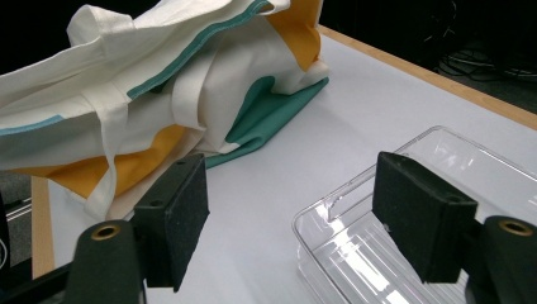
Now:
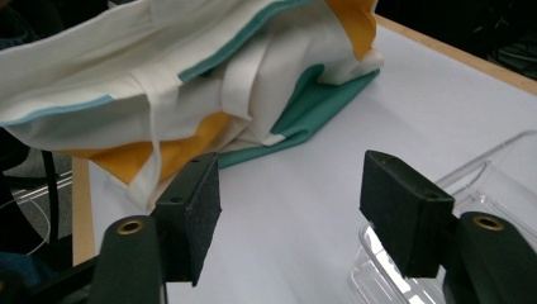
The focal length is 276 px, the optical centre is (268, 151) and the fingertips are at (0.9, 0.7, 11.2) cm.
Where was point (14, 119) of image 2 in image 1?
out of view
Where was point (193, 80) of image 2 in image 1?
[141, 97]
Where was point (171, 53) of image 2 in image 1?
[120, 74]
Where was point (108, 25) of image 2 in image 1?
[62, 61]
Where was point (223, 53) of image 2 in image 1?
[169, 71]
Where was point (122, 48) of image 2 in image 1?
[74, 74]
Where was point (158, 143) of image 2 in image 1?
[113, 157]
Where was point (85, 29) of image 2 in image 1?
[40, 66]
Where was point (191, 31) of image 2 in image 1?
[139, 53]
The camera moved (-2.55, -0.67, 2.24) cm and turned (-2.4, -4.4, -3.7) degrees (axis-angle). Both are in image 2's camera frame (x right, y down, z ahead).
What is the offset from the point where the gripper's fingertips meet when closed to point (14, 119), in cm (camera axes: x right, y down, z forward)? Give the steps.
Same point in image 1: out of view, so can't triangulate
Estimated depth ≈ 15.9 cm
Right of the camera = (x - centre x) × depth / focal length = (14 - 268) × 15.9 / 276 = -14.6 cm
Down from the camera = (y - centre y) × depth / focal length = (119 - 151) × 15.9 / 276 = -1.8 cm
Offset = (right, down, depth) - fingertips = (-14.6, -1.8, 15.9) - (0.9, 0.7, 11.2) = (-15.5, -2.5, 4.7) cm
Would the fingertips close on that exact spot? no
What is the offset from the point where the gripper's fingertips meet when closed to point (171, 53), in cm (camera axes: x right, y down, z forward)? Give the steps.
Same point in image 1: (120, 74)
Lens distortion: small
Corrected for the turn = (120, 74) rotated by (2.4, 4.4, 3.7) degrees = (150, 56)
Parallax in x = 150 - 171 = -21 px
Pixels from centre = 150 - 268 = -118 px
Depth = (focal length × move right - pixels from centre × move ahead) / parallax = (276 × (-2.55) - (-118) × 2.24) / (-21) = (-703.8 - (-264.32)) / (-21) = -439.48 / (-21) = 20.9 cm
Right of the camera = (x - centre x) × depth / focal length = (171 - 268) × 20.9 / 276 = -7.3 cm
Down from the camera = (y - centre y) × depth / focal length = (53 - 151) × 20.9 / 276 = -7.4 cm
Offset = (right, down, depth) - fingertips = (-7.3, -7.4, 20.9) - (0.9, 0.7, 11.2) = (-8.2, -8.1, 9.7) cm
Would the fingertips close on that exact spot? no
